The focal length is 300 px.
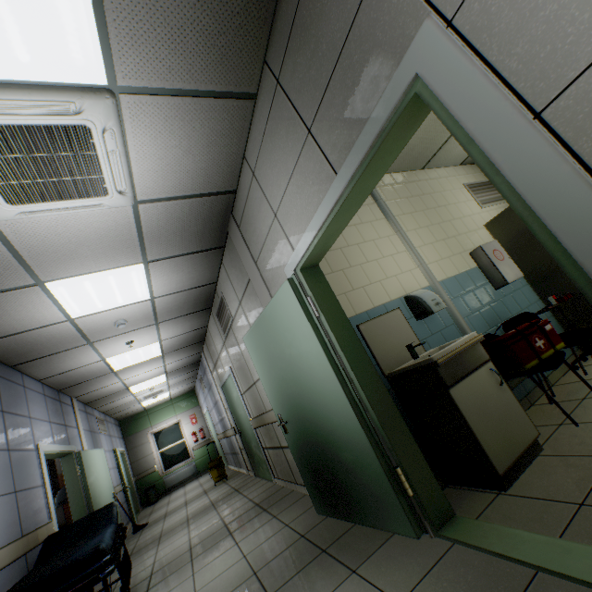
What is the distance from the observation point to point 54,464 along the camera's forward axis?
5941 mm

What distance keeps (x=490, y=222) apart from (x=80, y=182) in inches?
193

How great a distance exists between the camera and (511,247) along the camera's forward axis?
4.16 meters

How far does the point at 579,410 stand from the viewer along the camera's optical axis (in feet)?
8.43

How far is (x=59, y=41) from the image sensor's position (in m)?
1.54

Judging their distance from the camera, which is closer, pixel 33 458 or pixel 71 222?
pixel 71 222

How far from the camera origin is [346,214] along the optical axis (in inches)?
77.3

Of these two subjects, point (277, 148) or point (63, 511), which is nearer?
point (277, 148)

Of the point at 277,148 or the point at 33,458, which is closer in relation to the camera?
the point at 277,148

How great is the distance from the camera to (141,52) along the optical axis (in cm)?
173

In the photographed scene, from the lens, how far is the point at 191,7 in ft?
5.43

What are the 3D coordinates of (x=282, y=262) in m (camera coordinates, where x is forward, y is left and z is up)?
(2.71, 0.12, 0.31)

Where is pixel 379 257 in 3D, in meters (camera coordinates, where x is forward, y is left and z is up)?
(3.40, -0.96, 0.44)

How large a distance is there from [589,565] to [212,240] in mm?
3833

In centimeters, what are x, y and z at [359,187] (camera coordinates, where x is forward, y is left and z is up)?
(173, -37, 64)

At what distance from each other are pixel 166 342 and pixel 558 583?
6.32m

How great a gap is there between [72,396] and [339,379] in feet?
23.2

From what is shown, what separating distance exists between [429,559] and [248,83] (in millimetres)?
3356

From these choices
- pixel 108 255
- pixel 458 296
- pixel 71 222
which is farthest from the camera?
pixel 458 296

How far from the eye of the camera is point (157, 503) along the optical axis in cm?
1016

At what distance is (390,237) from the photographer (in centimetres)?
363

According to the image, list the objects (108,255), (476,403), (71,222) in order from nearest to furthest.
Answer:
(476,403) → (71,222) → (108,255)

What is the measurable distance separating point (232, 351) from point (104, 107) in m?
4.06
